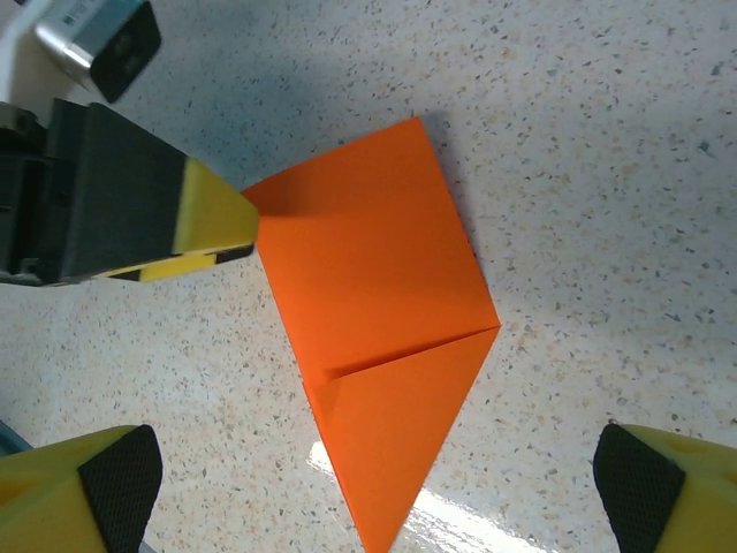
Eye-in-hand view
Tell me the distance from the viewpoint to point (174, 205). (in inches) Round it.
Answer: Seen from the camera, point (174, 205) lies at a depth of 6 in.
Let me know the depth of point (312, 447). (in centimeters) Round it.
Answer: Point (312, 447) is at a depth of 24 cm.
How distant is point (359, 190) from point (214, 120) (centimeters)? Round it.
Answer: Point (214, 120) and point (359, 190) are 16 cm apart.
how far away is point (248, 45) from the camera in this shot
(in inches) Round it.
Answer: Looking through the camera, point (248, 45) is about 12 in away.
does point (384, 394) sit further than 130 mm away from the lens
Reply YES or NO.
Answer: YES
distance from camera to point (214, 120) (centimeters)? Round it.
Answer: Measured from the camera, point (214, 120) is 32 cm away.
